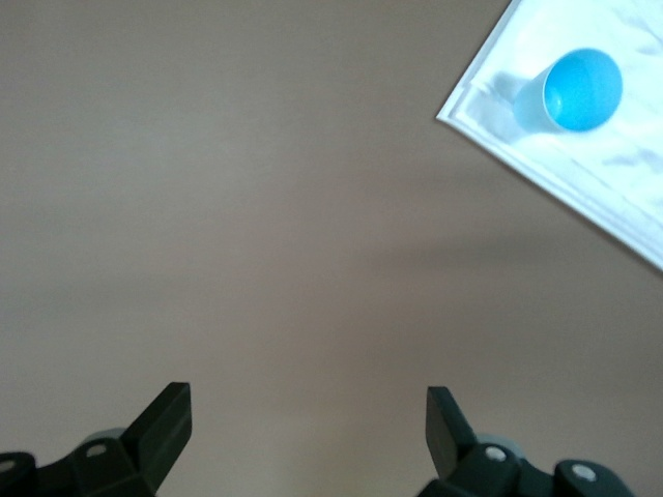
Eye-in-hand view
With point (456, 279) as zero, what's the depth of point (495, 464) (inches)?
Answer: -14.8 inches
